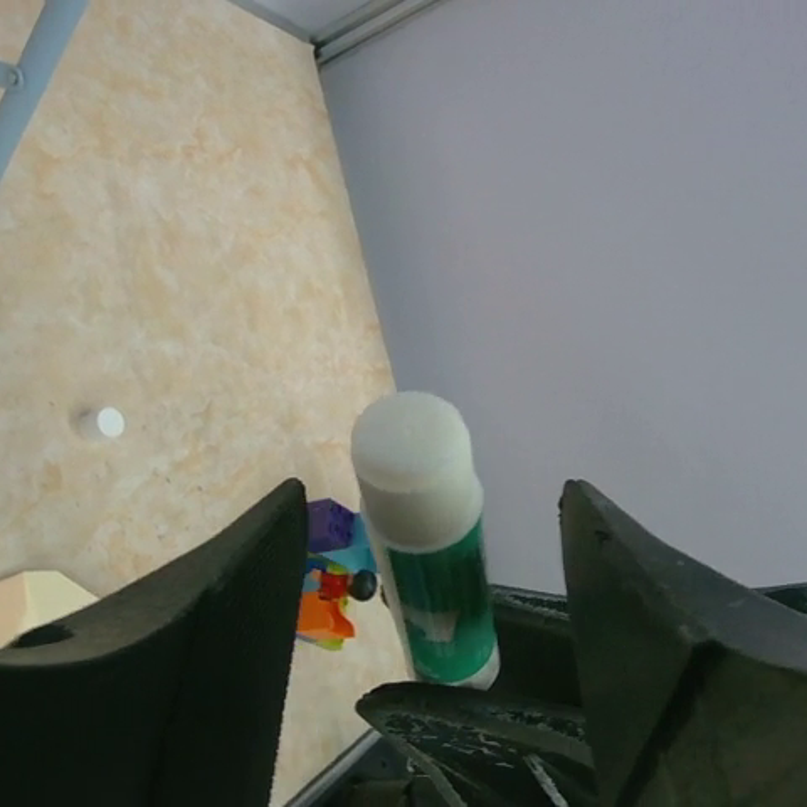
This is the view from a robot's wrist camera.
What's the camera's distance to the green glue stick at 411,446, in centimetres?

10.2 cm

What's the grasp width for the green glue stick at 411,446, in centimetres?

1.7 cm

